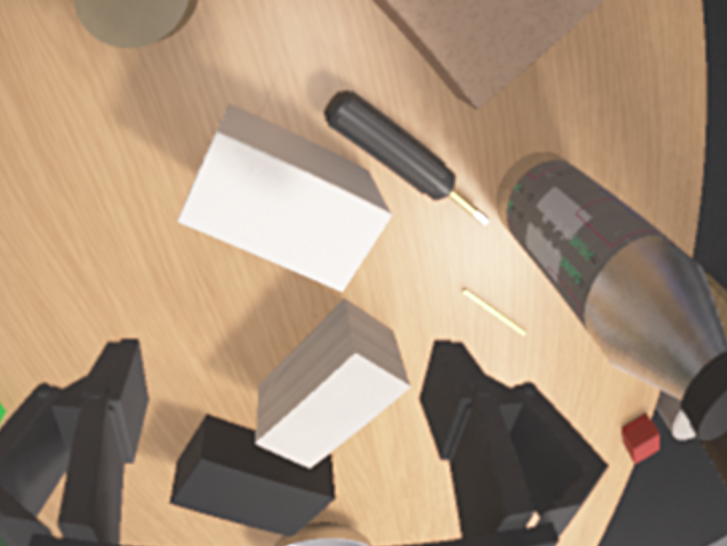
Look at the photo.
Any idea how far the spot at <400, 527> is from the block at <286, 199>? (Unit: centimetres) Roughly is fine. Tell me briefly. Straight line: 39 centimetres.
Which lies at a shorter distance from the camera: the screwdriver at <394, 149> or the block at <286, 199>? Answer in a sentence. The block is closest.
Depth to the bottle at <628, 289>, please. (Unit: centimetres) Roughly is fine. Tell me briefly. Roughly 17 centimetres from the viewpoint.
